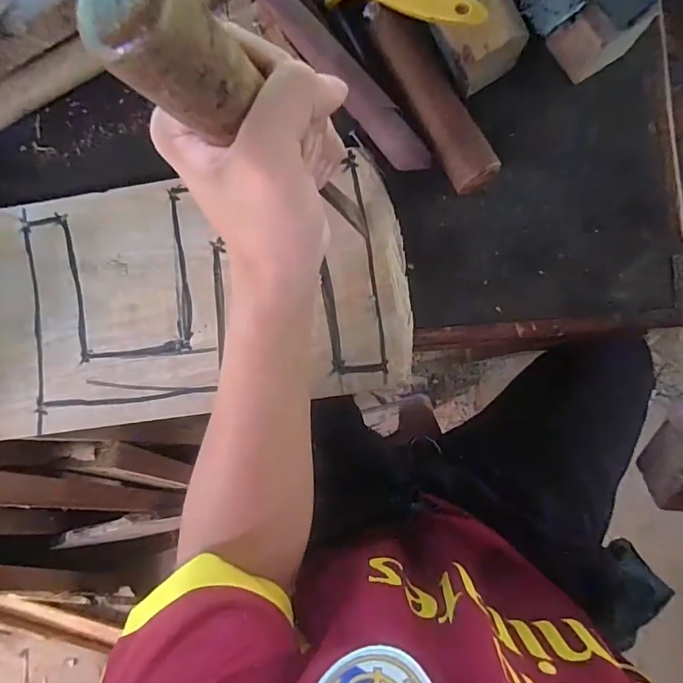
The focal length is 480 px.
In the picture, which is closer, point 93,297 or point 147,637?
point 147,637

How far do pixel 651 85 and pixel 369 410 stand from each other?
0.791 m

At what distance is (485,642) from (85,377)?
311 millimetres

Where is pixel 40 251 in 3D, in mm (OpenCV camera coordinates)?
(-232, -69, 360)

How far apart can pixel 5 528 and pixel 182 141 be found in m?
0.783

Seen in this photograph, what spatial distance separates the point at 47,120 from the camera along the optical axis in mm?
375

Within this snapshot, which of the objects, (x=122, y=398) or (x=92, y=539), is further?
(x=92, y=539)

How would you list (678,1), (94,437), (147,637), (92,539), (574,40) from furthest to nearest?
(678,1), (92,539), (94,437), (574,40), (147,637)

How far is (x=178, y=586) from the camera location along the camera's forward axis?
262mm

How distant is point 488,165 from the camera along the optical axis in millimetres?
324

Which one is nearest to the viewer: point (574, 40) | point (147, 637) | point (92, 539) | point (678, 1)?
point (147, 637)

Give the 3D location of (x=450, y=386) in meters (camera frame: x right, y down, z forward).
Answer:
(0.234, 0.098, 1.050)

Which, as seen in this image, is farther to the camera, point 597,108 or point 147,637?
point 597,108

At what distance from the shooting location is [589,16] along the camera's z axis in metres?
0.315

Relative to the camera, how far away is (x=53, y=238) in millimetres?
360

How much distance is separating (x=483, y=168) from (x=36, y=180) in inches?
13.97

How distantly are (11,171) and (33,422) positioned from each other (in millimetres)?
206

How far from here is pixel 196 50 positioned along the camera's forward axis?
139mm

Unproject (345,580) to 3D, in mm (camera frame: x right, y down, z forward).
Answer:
(2, 151, 299)

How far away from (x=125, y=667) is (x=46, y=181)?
14.19 inches

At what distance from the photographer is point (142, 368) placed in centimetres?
34.8

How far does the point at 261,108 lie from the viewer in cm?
16.5

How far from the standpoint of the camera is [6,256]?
36.0cm
